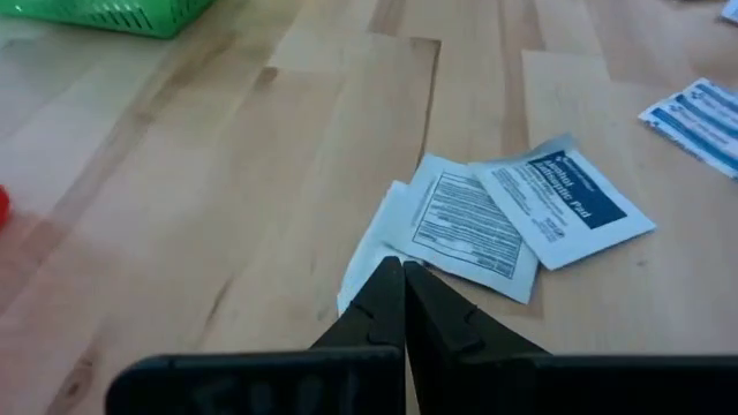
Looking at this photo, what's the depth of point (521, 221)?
13.3 cm
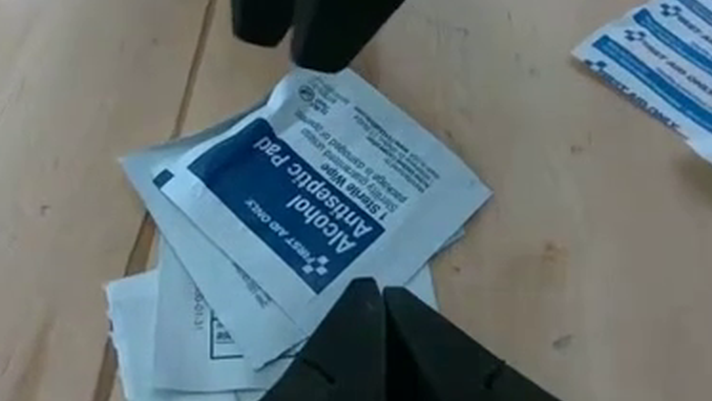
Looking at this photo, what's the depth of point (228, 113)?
14.0 cm
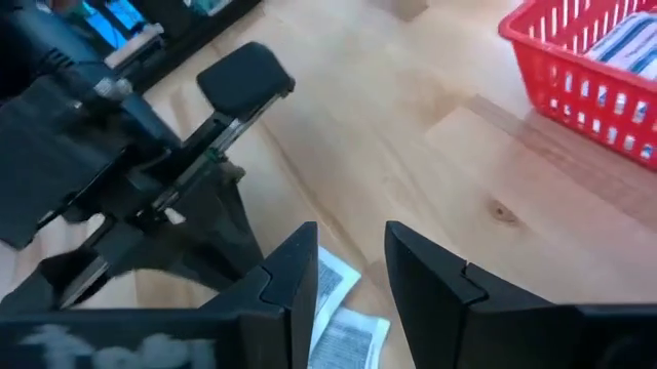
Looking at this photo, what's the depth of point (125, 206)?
15.4 cm
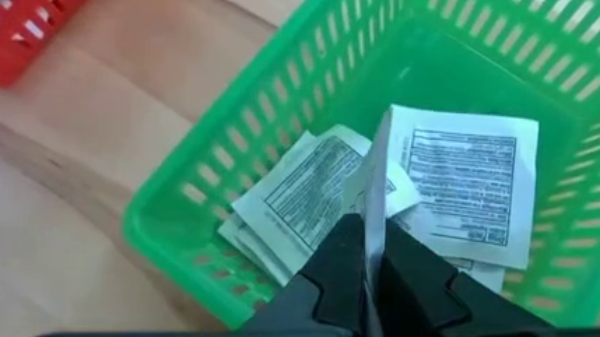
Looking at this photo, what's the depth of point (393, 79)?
18.6 cm
